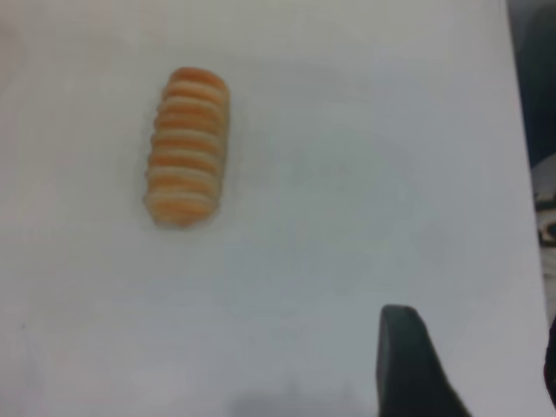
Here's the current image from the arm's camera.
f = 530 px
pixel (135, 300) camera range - 42.8 cm
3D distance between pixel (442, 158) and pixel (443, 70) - 10.2 cm
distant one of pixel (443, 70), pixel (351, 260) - Pixel (443, 70)
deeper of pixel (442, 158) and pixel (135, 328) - Pixel (442, 158)
